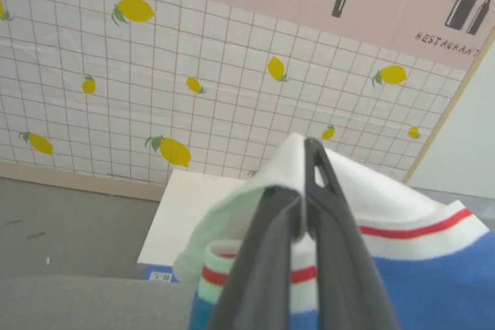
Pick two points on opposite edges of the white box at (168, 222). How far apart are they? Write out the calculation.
Real size ≈ 28.8 cm
Edge pixels: (137, 259), (210, 175)
Size in the image = √((210 - 137)² + (259 - 175)²) = 111 px
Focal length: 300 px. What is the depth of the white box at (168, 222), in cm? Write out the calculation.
Distance = focal length · real size / size in the image = 300 · 28.8 / 111 = 77.8 cm
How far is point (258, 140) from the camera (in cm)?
82.0
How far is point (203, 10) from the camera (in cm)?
62.8
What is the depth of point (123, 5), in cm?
60.9
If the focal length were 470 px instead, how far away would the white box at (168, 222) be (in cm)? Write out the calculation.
Distance = focal length · real size / size in the image = 470 · 28.8 / 111 = 121.9 cm
